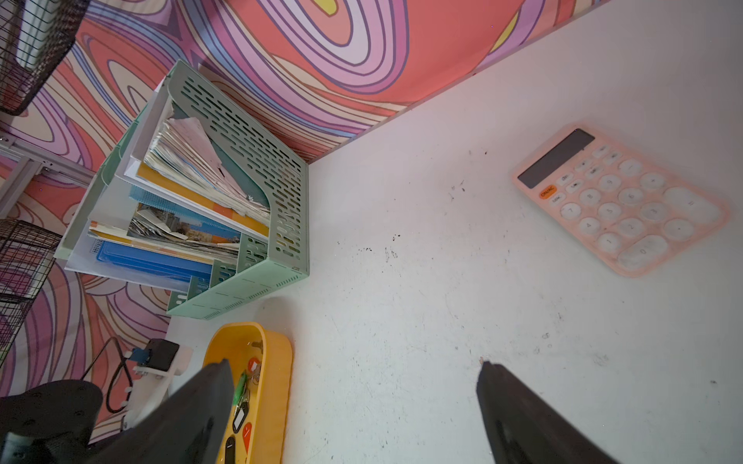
lateral correction for the pink calculator	right
approach-axis distance from fingertips to the pink calculator (centimetres)	16.6
